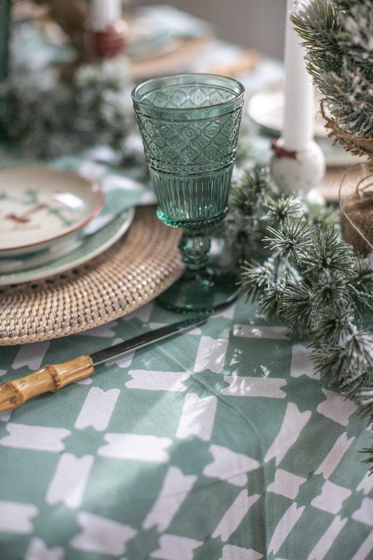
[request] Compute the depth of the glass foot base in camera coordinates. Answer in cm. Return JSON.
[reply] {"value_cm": 54.9}
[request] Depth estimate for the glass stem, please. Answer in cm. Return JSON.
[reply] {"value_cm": 54.1}
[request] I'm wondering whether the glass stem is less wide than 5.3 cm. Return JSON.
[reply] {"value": true}
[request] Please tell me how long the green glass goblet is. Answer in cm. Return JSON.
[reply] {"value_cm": 16.7}
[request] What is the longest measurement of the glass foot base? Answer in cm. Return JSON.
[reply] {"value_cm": 6.2}
